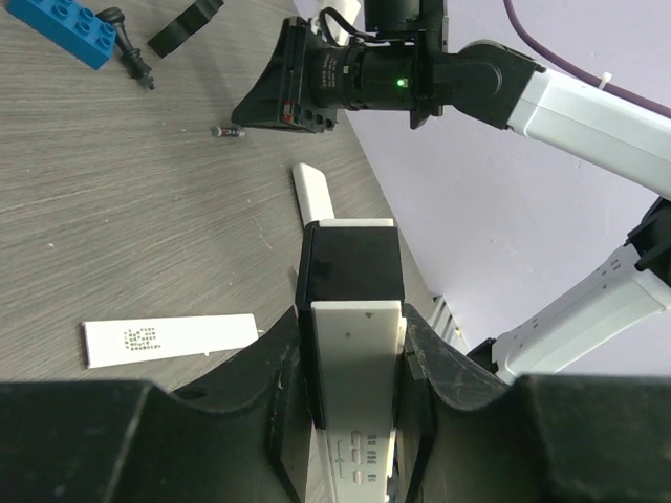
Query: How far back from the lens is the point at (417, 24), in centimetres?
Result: Somewhere near 37.1 centimetres.
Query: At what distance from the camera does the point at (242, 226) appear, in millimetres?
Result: It's 449 millimetres away.
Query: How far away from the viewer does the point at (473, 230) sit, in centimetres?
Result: I'd say 79.2 centimetres.
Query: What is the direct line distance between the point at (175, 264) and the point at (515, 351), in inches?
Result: It's about 14.4 inches.
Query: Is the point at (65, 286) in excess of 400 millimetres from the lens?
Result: no
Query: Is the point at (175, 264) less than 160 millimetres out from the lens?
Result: no
